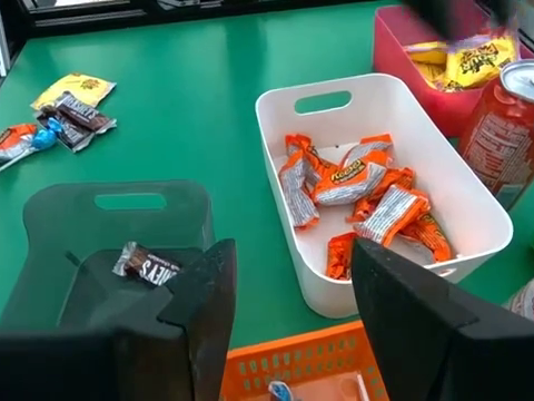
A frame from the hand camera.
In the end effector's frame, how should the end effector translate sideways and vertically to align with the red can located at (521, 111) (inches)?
It's 6.7 in to the right and 1.0 in up in the gripper's frame.
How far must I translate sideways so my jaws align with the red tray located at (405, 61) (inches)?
That's 5.7 in to the right.
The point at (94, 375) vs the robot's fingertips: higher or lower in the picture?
In the picture, the point at (94, 375) appears lower than the robot's fingertips.
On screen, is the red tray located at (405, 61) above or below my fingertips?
The red tray located at (405, 61) appears above the fingertips in the image.
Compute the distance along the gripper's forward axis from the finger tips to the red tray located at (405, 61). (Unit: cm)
About 31.1 cm.
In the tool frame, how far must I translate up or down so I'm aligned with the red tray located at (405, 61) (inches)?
You'd move 2.3 in up.
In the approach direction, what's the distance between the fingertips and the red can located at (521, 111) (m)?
About 0.155 m along the axis.
